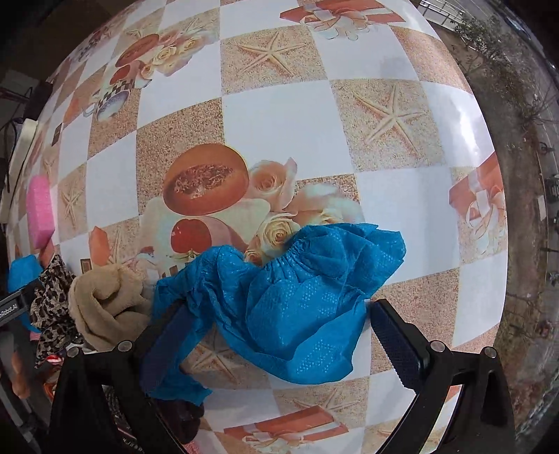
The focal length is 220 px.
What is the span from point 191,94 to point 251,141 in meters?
0.073

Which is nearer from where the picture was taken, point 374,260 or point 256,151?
point 374,260

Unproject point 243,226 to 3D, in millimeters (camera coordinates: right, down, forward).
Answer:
(-25, -8, 141)

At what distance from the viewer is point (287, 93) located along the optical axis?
0.428ft

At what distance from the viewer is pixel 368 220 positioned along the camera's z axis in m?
0.133

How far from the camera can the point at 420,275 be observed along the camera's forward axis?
13.2cm

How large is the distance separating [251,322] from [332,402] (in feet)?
0.411

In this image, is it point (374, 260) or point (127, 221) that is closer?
point (374, 260)

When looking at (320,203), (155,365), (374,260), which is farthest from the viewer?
(320,203)

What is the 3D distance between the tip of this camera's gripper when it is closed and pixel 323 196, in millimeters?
69

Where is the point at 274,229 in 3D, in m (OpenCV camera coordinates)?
(-0.005, -0.006, 0.139)

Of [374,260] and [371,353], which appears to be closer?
[374,260]

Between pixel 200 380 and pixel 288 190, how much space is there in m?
0.177

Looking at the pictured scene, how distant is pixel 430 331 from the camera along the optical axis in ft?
0.440

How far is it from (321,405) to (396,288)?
0.123m

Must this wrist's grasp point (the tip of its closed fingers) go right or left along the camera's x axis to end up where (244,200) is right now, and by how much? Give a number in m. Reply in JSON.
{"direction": "left", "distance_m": 0.026}

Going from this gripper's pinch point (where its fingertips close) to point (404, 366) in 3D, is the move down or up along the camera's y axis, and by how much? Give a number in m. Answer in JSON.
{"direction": "down", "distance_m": 0.019}

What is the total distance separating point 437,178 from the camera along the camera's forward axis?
12.5 cm

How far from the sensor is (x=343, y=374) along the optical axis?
0.330 feet

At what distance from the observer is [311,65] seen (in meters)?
0.126

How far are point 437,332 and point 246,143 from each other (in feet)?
0.694

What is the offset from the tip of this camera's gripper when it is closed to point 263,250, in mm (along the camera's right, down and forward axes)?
(-13, -29, 11)

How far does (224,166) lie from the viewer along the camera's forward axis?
139 millimetres

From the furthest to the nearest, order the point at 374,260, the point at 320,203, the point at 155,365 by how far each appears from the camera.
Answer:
the point at 320,203 > the point at 374,260 > the point at 155,365

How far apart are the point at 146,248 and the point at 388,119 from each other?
0.208 metres

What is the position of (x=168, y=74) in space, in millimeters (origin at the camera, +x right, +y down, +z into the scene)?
(-104, -151, 135)

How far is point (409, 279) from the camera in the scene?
0.437 ft
